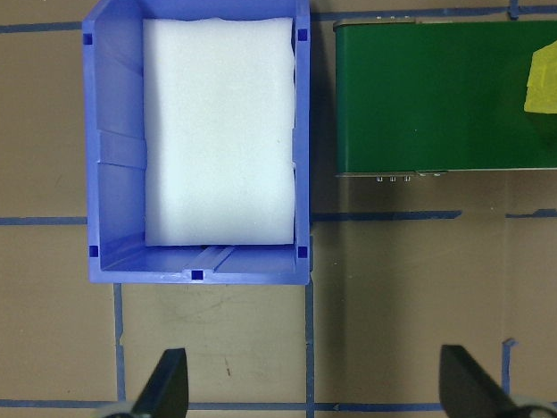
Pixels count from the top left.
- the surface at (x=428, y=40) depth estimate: 410 millimetres
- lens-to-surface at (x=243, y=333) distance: 515 millimetres
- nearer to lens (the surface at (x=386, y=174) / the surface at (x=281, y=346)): the surface at (x=386, y=174)
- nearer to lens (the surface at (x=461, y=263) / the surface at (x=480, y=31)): the surface at (x=480, y=31)
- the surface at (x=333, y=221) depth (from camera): 500 millimetres
